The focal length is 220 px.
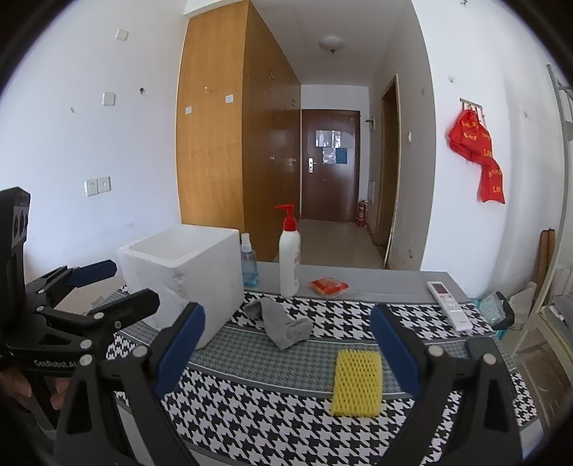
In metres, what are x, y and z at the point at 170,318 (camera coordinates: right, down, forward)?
(-0.190, 0.121, 0.306)

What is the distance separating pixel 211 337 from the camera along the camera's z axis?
348mm

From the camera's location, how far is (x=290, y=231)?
44.4cm

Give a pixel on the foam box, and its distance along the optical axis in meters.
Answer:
[186,276], 0.280 meters

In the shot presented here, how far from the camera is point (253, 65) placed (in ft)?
4.257

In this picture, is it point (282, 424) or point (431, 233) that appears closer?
point (282, 424)

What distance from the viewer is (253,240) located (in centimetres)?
178.1

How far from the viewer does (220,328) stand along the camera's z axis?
0.371 metres

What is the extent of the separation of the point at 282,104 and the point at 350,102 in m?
1.692

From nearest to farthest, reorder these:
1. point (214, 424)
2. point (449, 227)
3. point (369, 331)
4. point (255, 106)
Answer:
point (214, 424), point (369, 331), point (449, 227), point (255, 106)

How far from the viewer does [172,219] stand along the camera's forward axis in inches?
61.76

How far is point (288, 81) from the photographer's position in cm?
235.7

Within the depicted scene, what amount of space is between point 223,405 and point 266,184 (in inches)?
76.24

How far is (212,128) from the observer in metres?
1.366

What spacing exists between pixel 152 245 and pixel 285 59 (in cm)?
295.0

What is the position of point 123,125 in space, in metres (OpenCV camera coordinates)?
(-1.012, -0.729, 0.919)

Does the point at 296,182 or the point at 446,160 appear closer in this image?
the point at 446,160

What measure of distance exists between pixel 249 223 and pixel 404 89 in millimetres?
1813
